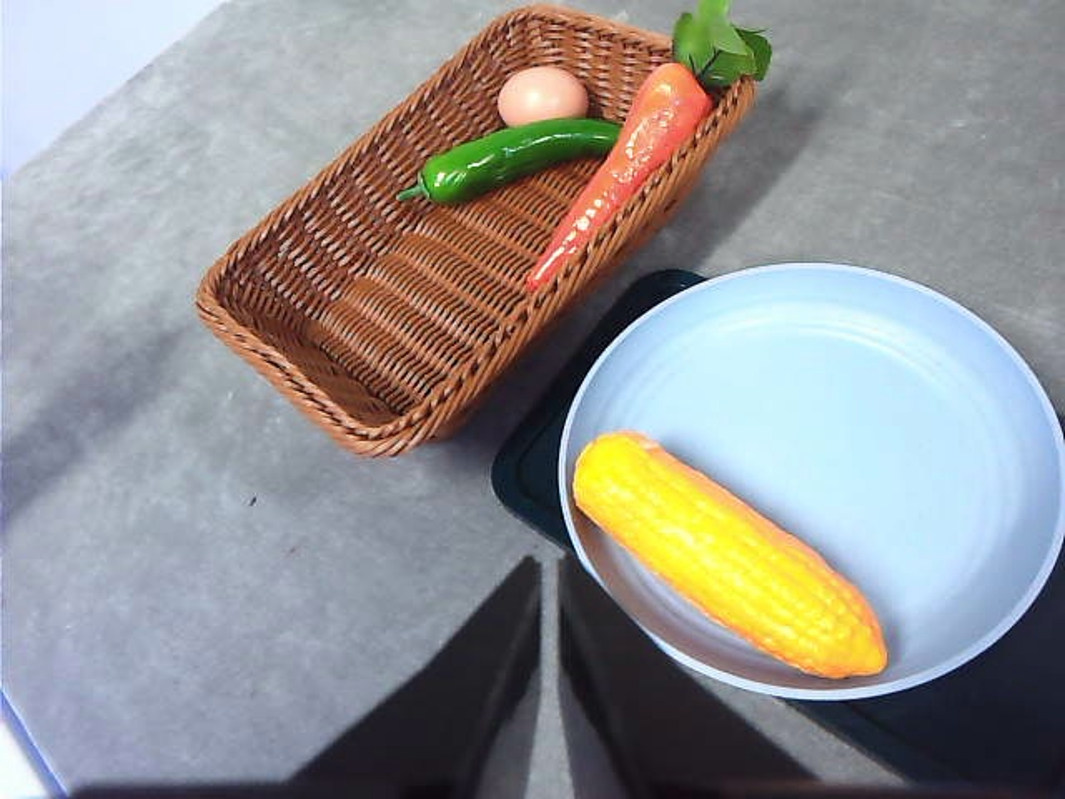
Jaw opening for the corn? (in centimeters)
The span of the corn from edge to edge is 4.4 cm.
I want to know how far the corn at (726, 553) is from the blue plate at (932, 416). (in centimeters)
A straight line from the corn to the blue plate would be 12.2 cm long.
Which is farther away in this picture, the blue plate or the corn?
Measured from the camera, the farther of the blue plate and the corn is the blue plate.
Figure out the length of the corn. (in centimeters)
At full length, the corn measures close to 13.5 cm.
